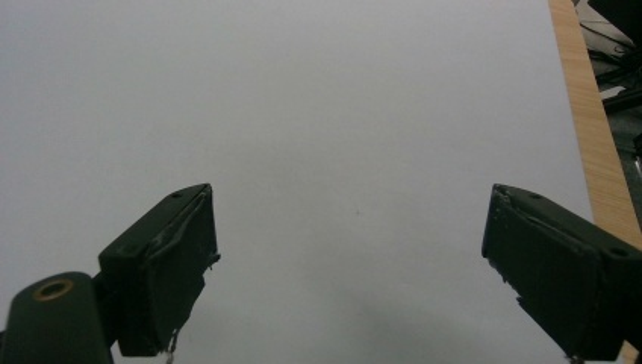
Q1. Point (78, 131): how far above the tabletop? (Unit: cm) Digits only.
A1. 0.0

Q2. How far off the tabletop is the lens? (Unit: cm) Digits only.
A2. 14.3

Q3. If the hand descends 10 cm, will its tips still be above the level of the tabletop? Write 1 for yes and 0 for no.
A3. 0

